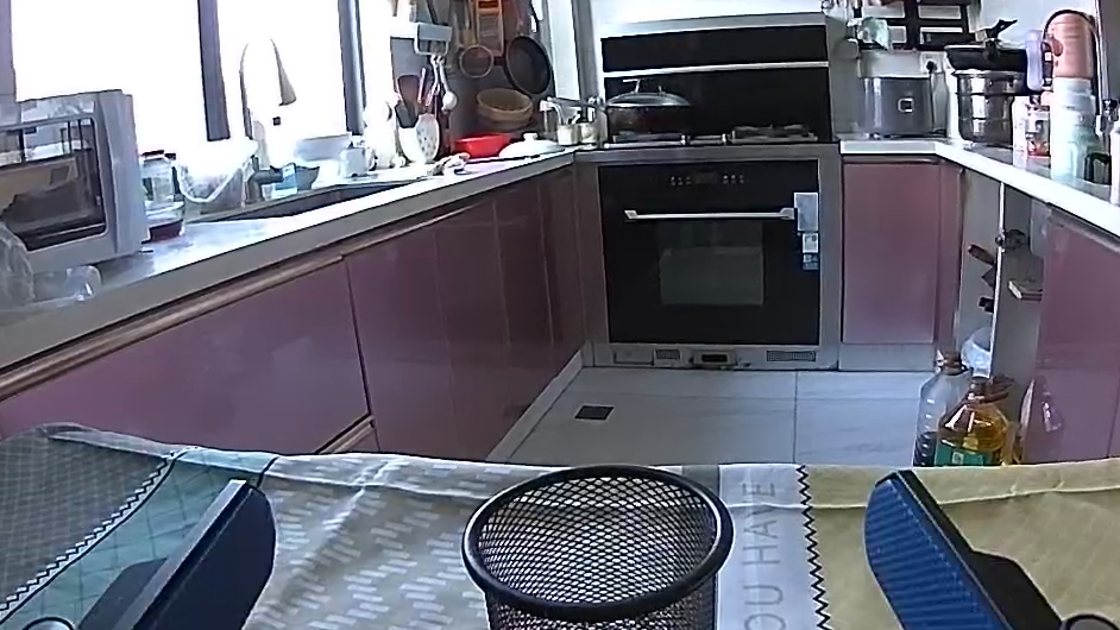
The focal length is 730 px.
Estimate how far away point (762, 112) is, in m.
2.657
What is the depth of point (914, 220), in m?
2.226
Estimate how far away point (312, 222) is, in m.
1.182
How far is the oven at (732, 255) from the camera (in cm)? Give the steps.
Actual size ≈ 83.1 cm
Edge pixels: (598, 254), (837, 257)
Size in pixels = √((837 - 598)² + (257 - 254)²) = 239 px
Depth = focal length · actual size / size in pixels = 730 · 83.1 / 239 = 253.8 cm
